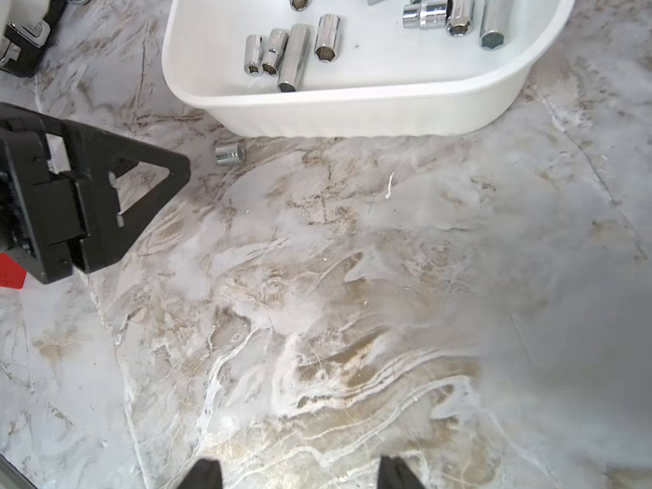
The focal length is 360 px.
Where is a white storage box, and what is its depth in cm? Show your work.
Position in the image: (351, 114)
Edges: (163, 44), (551, 44)
Size in pixels = 551 − 163 = 388 px
Actual size ≈ 24.1 cm
Distance = focal length × actual size ÷ size in pixels = 360 × 24.1 ÷ 388 = 22.4 cm
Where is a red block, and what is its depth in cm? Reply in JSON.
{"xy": [1, 273], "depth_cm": 35.1}
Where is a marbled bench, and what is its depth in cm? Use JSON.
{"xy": [351, 298], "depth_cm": 24.4}
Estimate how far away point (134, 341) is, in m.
0.304
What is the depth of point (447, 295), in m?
0.223
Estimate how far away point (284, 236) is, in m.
0.271
